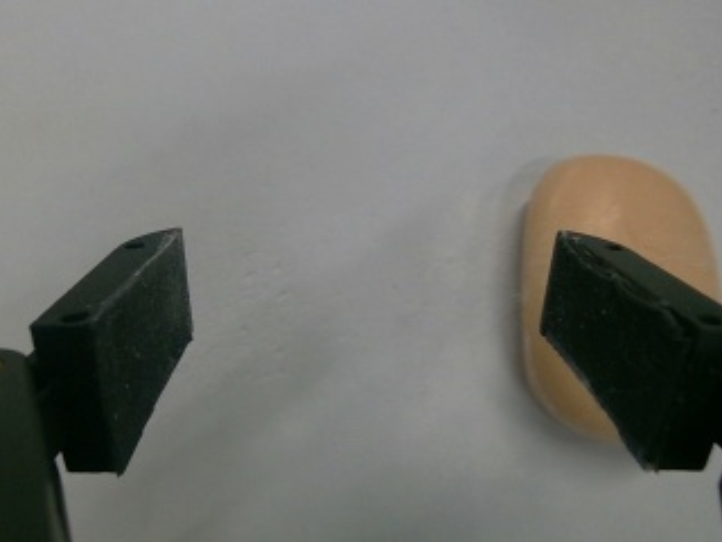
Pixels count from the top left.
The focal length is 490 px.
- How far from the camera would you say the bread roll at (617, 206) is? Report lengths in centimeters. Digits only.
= 15.3
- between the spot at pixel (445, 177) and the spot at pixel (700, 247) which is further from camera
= spot at pixel (445, 177)
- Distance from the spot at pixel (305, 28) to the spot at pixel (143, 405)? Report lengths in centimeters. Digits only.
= 16.9
